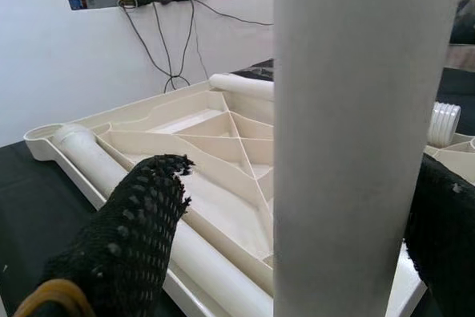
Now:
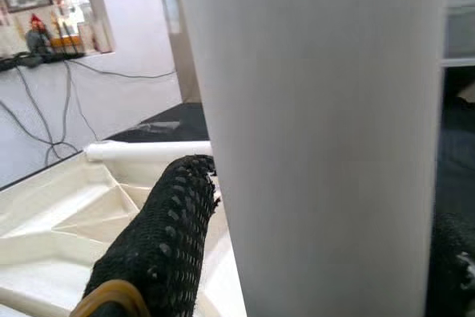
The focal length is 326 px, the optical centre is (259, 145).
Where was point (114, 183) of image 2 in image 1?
[226, 109]
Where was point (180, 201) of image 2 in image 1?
on the gripper
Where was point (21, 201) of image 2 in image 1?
[151, 112]
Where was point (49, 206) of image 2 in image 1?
[170, 120]
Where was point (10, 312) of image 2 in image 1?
hidden
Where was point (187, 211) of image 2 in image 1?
on the gripper
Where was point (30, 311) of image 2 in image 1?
hidden
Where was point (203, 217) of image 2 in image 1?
on the gripper
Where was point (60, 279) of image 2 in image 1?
hidden
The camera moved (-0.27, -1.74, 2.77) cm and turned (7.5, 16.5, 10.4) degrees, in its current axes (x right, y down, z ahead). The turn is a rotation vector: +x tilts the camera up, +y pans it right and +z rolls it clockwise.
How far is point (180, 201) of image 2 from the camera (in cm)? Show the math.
Match in image 1: it moves with the camera, so can't triangulate
Depth ≈ 7.0 cm
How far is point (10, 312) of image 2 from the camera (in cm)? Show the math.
Match in image 1: hidden, so can't triangulate
Depth ≈ 23.0 cm
